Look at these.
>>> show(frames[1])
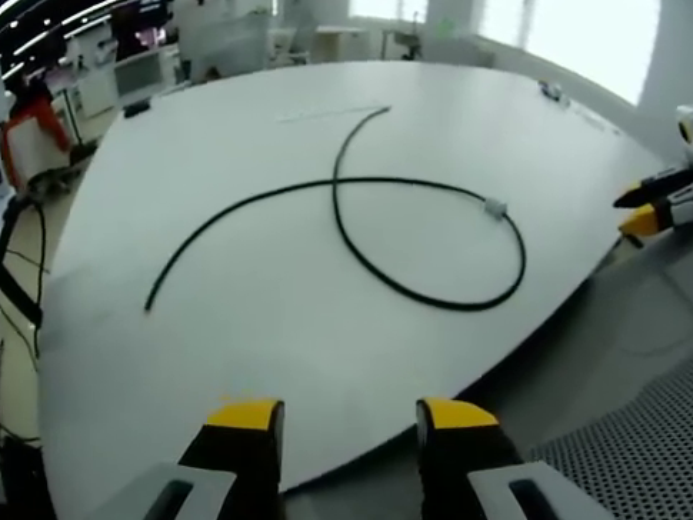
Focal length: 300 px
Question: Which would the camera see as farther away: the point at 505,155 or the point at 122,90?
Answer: The point at 122,90 is more distant.

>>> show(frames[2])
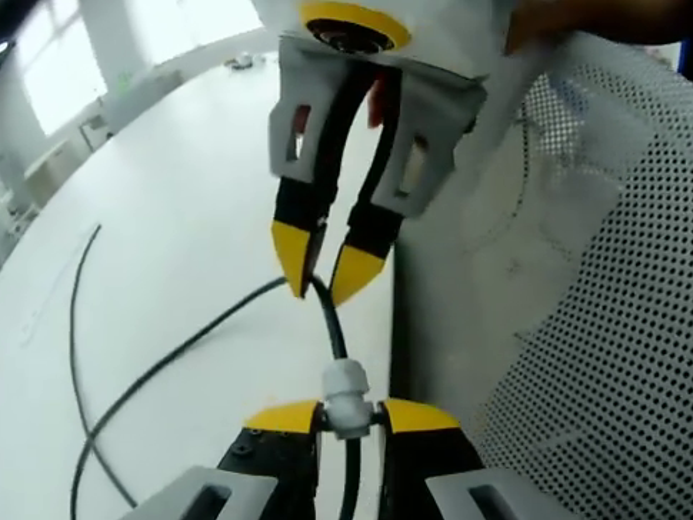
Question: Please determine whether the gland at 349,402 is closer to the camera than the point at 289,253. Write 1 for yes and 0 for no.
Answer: 1

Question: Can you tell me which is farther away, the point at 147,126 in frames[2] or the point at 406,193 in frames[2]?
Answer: The point at 147,126 in frames[2] is further.

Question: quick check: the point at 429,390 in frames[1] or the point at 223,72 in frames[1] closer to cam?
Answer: Closer: the point at 429,390 in frames[1]

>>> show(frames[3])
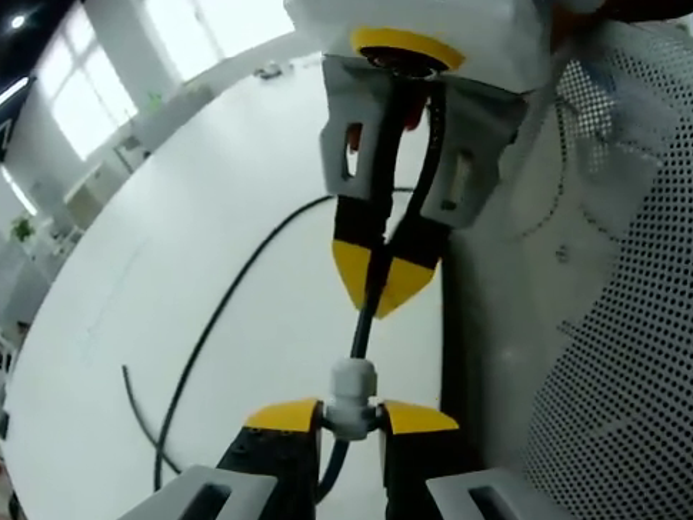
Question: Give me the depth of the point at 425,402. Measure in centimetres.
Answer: Approximately 19.9 centimetres.

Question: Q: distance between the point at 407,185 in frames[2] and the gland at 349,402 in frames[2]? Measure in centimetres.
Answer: Best guess: 8.9 centimetres.

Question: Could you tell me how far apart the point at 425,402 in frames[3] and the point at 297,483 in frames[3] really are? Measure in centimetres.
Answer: The distance is about 16.3 centimetres.

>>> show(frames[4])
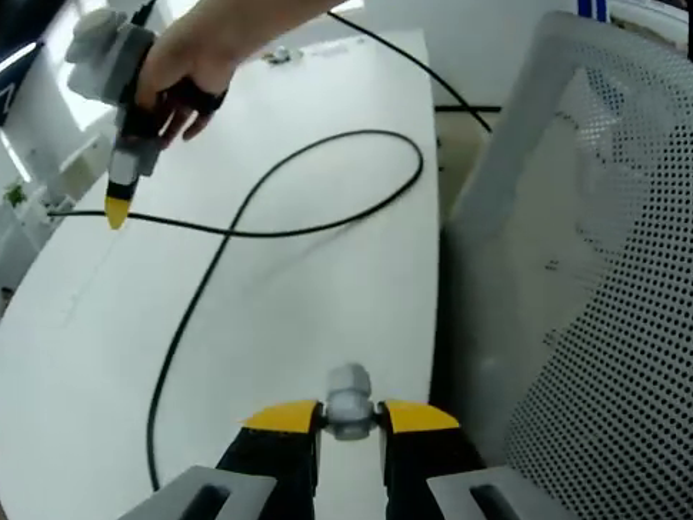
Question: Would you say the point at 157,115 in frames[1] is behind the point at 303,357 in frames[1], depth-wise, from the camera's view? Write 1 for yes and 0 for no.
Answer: 1

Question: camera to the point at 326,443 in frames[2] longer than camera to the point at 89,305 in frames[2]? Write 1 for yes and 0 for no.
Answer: 0

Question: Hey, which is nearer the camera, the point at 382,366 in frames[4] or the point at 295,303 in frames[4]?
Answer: Looks like the point at 382,366 in frames[4].

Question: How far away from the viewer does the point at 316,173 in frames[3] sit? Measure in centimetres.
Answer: 45.6 centimetres or so.

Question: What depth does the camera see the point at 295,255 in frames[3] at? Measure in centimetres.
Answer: The camera is 34.7 centimetres from the point at 295,255 in frames[3].

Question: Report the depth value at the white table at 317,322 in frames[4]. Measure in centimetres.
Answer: It's about 26.2 centimetres away.

